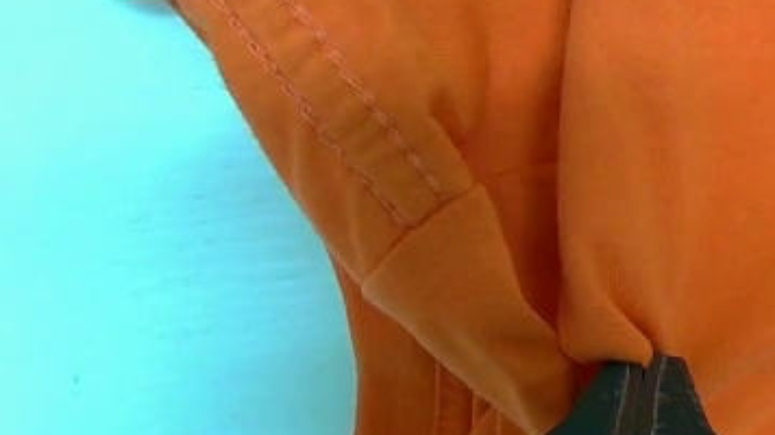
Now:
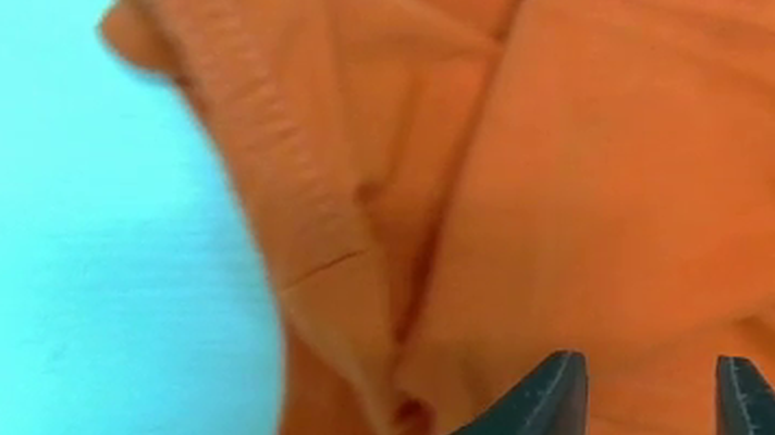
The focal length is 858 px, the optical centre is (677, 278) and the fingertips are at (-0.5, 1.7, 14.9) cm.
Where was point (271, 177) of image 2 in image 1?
[309, 109]
